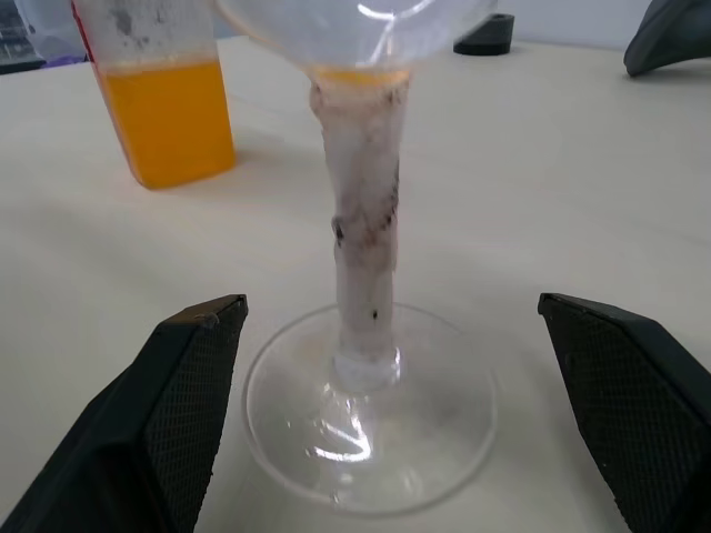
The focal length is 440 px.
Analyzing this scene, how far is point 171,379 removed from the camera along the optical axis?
2.48 inches

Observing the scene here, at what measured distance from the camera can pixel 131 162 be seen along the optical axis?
229mm

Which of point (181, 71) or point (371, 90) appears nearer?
point (371, 90)

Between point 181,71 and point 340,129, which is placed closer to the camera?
point 340,129

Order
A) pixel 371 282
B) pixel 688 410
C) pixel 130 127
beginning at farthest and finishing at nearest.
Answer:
pixel 130 127 → pixel 371 282 → pixel 688 410

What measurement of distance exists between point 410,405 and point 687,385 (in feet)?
0.200

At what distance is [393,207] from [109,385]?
54mm

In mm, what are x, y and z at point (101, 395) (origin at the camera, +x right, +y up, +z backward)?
(-35, -18, -62)

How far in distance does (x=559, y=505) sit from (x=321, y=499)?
4.8 cm

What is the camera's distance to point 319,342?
0.126m

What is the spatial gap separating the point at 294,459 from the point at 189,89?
0.636ft

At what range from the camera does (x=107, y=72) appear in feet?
0.673

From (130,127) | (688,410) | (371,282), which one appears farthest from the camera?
(130,127)

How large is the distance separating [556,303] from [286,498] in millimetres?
70

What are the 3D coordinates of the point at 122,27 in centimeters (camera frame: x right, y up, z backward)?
(-10.4, 11.0, -19.9)

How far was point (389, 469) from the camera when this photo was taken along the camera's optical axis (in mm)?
98

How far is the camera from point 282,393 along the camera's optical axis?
114mm

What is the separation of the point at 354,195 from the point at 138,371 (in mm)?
44

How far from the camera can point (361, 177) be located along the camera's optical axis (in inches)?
2.89

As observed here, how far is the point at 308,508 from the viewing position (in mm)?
90

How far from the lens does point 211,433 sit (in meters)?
0.078

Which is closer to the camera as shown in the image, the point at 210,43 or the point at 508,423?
the point at 508,423

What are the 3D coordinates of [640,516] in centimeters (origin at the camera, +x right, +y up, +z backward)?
(4.5, -3.9, -6.7)
